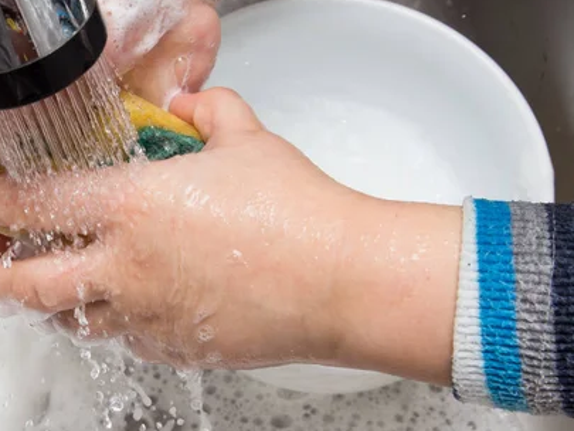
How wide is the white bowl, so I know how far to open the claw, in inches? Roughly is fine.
6
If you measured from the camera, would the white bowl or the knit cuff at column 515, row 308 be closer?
knit cuff
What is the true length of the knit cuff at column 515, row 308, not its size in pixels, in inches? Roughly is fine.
2
